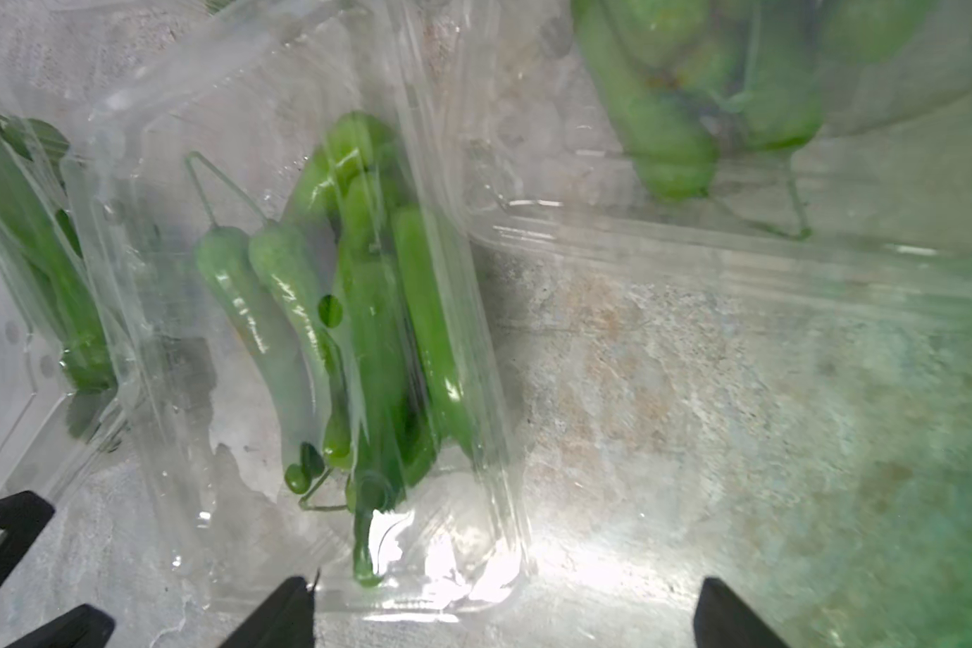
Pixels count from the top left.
**Question:** Along the hand's own axes, what displacement gets it to the container located at (206,134)? (Unit: metres) A rough figure will do. Format: JSON Positive means right and up and forward.
**Answer:** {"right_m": -0.15, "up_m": 0.07, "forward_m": 0.18}

